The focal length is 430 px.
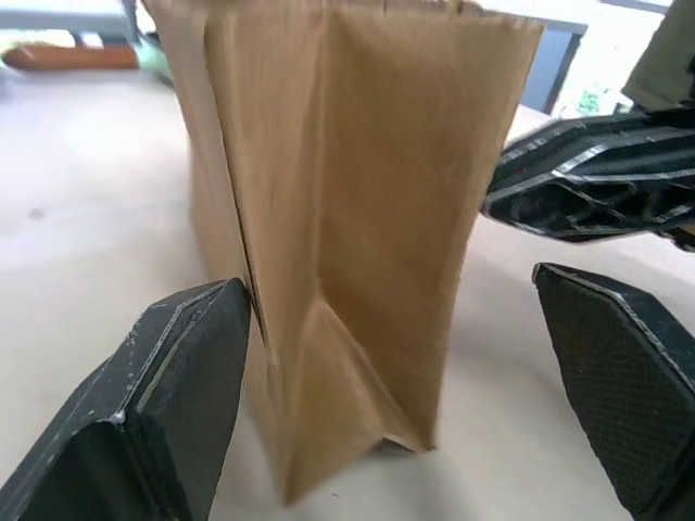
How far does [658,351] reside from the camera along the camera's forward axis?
6.3cm

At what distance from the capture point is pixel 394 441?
0.146 meters

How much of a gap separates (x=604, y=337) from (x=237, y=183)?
72mm

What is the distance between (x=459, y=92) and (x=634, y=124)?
0.064m

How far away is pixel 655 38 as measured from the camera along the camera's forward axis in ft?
2.531

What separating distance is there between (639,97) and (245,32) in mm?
958

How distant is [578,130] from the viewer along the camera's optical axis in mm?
117

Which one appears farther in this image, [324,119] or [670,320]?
[324,119]

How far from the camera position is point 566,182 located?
0.109 meters

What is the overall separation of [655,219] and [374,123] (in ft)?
0.273

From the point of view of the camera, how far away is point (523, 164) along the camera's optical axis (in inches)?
4.56

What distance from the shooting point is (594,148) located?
0.111 m

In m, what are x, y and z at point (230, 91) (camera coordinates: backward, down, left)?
(-0.070, -0.028, 0.019)

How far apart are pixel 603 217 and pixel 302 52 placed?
0.090 m

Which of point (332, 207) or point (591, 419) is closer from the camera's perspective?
point (591, 419)

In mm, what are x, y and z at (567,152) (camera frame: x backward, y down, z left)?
(-114, -29, -59)

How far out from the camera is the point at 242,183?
0.083 metres

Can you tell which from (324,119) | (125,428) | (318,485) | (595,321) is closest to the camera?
(125,428)

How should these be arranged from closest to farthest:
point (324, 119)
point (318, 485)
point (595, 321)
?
point (595, 321), point (324, 119), point (318, 485)

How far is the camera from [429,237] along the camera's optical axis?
10.9 centimetres

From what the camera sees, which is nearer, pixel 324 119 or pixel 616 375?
pixel 616 375

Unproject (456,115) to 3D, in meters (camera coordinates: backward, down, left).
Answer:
(-0.091, -0.031, -0.023)

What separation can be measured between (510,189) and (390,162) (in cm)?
3.5
